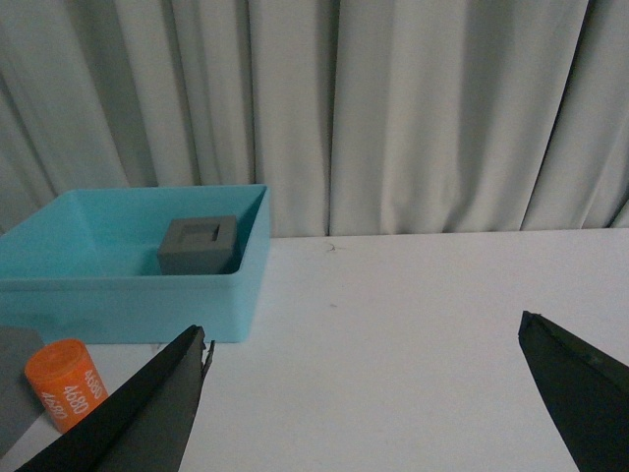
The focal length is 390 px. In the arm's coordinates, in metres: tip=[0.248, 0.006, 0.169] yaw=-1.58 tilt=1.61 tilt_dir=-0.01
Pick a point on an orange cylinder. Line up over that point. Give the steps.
Orange cylinder: pixel (62, 374)
Where the gripper would land: below the image
Gap right in the image ≈ -0.230 m
Gap up in the image ≈ 0.159 m
Image right, in the arm's axes = (cos(yaw), sin(yaw)) = (cos(-1.58), sin(-1.58)) = (-0.009, -1.000)
Image up, in the arm's axes = (-sin(yaw), cos(yaw)) = (1.000, -0.009)
Move = gap right × image right + gap up × image up = -0.230 × (-0.009, -1.000) + 0.159 × (1.000, -0.009) = (0.161, 0.229) m
New position = tip + move = (0.248, 0.006) + (0.161, 0.229) = (0.409, 0.235) m
Length of the move = √(0.161² + 0.229²) = 0.280 m
Lined up before moving (within 0.02 m)? 0.280 ≥ 0.02, so no
